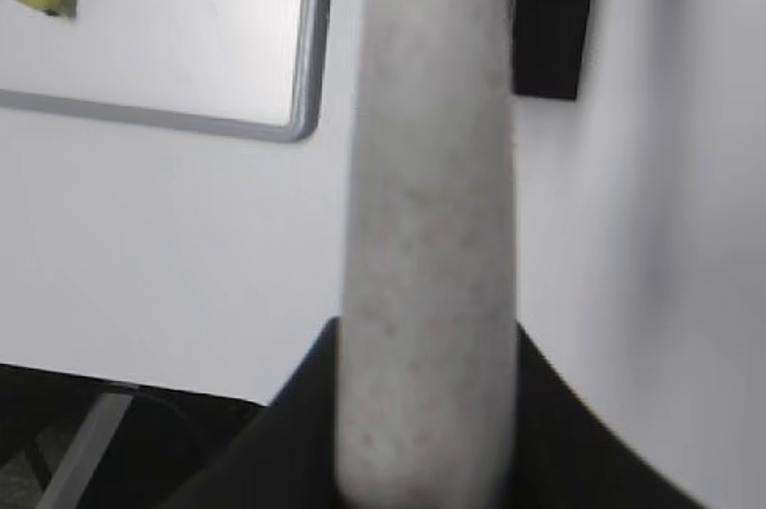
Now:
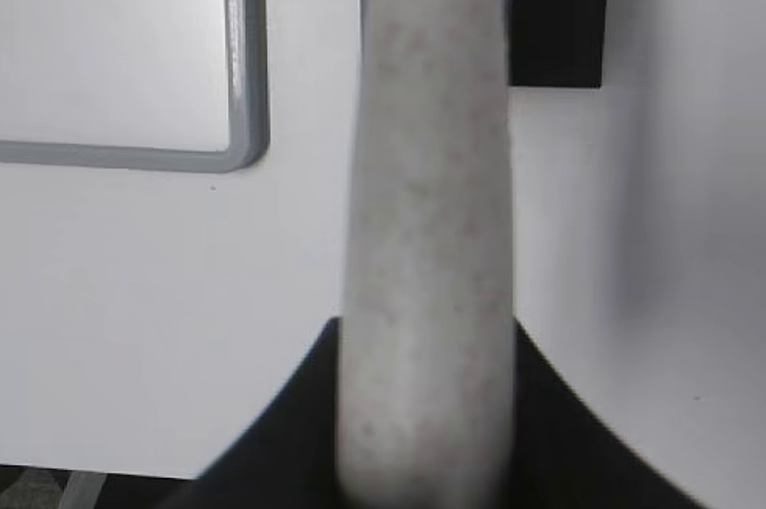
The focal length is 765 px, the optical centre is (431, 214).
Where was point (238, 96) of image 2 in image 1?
[300, 83]
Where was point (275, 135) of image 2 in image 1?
[324, 116]
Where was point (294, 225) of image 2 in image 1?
[332, 189]
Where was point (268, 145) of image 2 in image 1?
[317, 123]
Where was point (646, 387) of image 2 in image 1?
[597, 340]
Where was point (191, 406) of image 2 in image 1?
[232, 333]
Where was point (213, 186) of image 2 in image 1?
[272, 154]
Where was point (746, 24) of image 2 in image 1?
[685, 60]
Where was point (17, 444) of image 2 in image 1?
[85, 356]
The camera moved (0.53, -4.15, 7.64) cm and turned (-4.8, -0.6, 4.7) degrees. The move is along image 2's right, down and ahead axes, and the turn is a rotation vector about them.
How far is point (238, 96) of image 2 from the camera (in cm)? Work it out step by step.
Match in image 1: (300, 83)
Lens distortion: small
With the camera's turn undone = (300, 83) rotated by (4.8, 0.6, -4.7) degrees = (293, 27)
Shift in y = 27 - 96 = -69 px
Pixels from centre = 27 - 214 = -187 px
Depth = (focal length * move down - pixels from centre * move ahead) / shift = (765 * (-4.15) - (-187) * 7.64) / (-69) = (-3174.75 - (-1428.68)) / (-69) = -1746.07 / (-69) = 25.3 cm
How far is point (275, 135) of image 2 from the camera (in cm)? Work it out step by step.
Match in image 1: (324, 116)
Lens distortion: small
With the camera's turn undone = (324, 116) rotated by (4.8, 0.6, -4.7) degrees = (320, 59)
Shift in y = 59 - 135 = -76 px
Pixels from centre = 59 - 214 = -155 px
Depth = (focal length * move down - pixels from centre * move ahead) / shift = (765 * (-4.15) - (-155) * 7.64) / (-76) = (-3174.75 - (-1184.2)) / (-76) = -1990.55 / (-76) = 26.2 cm
